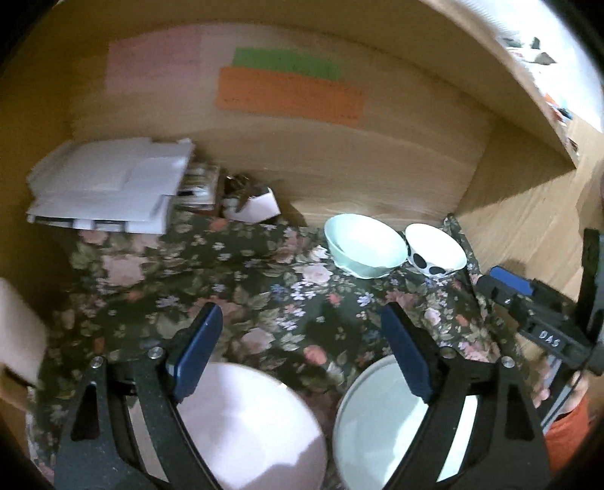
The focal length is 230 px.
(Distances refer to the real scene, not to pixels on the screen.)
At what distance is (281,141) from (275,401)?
1.025 ft

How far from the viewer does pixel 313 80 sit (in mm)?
252

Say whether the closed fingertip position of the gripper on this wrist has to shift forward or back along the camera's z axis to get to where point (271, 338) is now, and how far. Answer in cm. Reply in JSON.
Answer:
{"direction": "forward", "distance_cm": 11.9}

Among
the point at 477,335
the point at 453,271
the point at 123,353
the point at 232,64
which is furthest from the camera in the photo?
the point at 453,271

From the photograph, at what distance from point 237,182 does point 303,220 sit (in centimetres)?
14.5

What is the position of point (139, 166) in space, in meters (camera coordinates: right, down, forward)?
(-0.179, -0.086, 0.203)

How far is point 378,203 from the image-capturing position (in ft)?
1.356

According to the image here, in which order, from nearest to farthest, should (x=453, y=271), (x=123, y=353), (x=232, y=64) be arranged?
(x=123, y=353) < (x=232, y=64) < (x=453, y=271)

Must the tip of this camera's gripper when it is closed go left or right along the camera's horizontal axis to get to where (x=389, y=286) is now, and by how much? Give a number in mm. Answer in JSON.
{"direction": "right", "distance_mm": 142}

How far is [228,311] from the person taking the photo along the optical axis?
26.3cm

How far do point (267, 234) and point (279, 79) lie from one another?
0.207 metres

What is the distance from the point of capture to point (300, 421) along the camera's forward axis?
0.144 meters

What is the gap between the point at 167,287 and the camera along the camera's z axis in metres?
0.259

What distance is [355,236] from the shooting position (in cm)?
41.6

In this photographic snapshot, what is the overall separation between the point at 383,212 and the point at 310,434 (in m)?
0.394

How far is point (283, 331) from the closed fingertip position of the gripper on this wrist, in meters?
0.148

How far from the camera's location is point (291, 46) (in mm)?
214

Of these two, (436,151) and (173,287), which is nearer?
(173,287)

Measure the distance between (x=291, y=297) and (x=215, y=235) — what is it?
125mm

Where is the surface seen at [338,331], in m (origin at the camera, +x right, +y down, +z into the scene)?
(0.047, 0.109, 0.270)

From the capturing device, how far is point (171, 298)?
0.830 ft

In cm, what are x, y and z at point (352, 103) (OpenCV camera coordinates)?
(7.4, -19.9, 28.1)

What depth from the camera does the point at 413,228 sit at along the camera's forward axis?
430mm

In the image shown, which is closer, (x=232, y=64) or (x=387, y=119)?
(x=232, y=64)

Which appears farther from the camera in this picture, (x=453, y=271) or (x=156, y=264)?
(x=453, y=271)

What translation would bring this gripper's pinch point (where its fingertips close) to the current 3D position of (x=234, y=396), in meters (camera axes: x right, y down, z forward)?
(-0.055, 0.095, 0.029)

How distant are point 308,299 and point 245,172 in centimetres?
20.4
